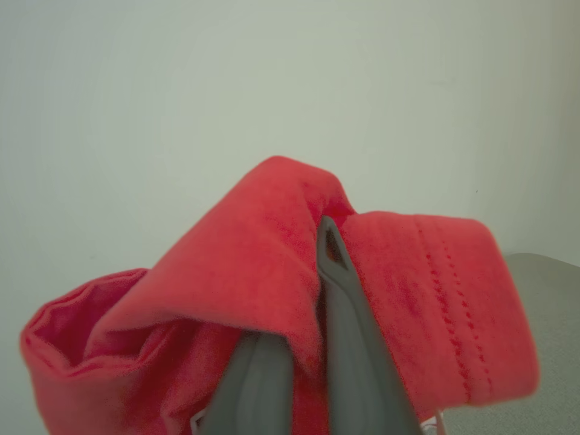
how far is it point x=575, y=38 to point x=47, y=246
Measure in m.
1.15
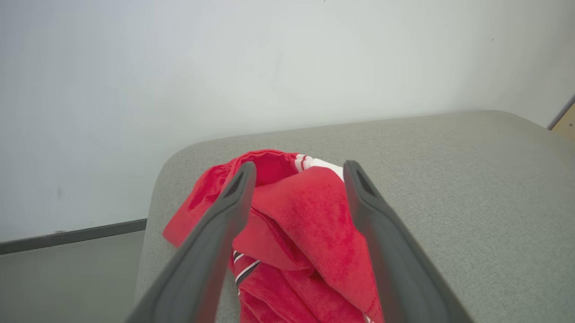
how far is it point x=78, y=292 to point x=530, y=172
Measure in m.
0.99
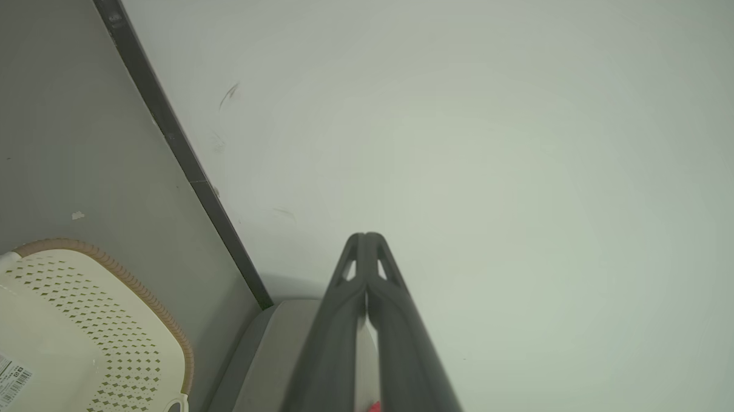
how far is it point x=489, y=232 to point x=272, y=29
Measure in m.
0.55
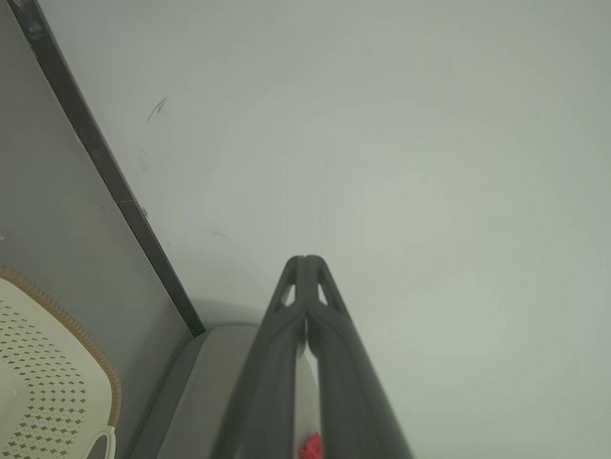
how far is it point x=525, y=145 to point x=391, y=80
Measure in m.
0.24
